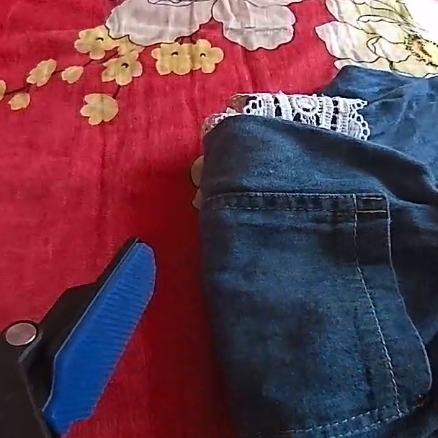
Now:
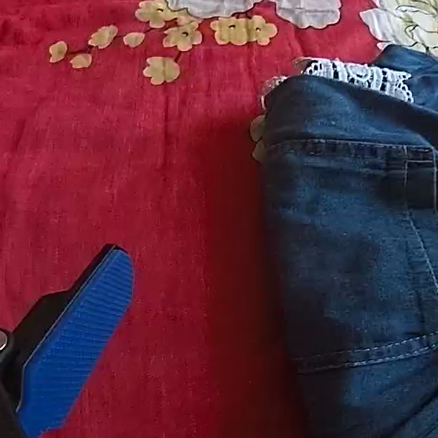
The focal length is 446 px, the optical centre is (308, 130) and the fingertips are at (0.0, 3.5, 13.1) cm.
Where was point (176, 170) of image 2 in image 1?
[111, 223]
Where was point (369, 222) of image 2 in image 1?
[314, 285]
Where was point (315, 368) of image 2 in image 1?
out of view
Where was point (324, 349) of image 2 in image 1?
[266, 429]
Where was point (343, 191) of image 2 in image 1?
[284, 251]
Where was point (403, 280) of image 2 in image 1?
[350, 353]
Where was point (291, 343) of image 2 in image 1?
[233, 421]
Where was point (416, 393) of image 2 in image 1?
out of view
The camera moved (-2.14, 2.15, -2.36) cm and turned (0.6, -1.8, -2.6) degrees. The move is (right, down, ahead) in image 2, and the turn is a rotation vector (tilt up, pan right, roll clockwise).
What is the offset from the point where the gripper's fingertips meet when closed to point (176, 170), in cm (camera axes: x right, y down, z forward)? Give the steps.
Match in image 1: (111, 223)
Lens distortion: too large to triangulate
Depth ≈ 21.9 cm
Right of the camera ≈ -6.7 cm
Down from the camera ≈ 2.0 cm
From the fingertips = (right, down, depth) - fingertips = (-6.7, 2.0, 21.9) - (0.0, 3.5, 13.1) = (-6.7, -1.5, 8.8) cm
Between the fingers? no
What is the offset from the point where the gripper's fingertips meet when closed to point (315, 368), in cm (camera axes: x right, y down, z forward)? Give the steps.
Match in image 1: out of view, so can't triangulate
Depth ≈ 14.9 cm
Right of the camera ≈ 0.3 cm
Down from the camera ≈ 8.8 cm
From the fingertips = (right, down, depth) - fingertips = (0.3, 8.8, 14.9) - (0.0, 3.5, 13.1) = (0.3, 5.3, 1.8) cm
Between the fingers? no
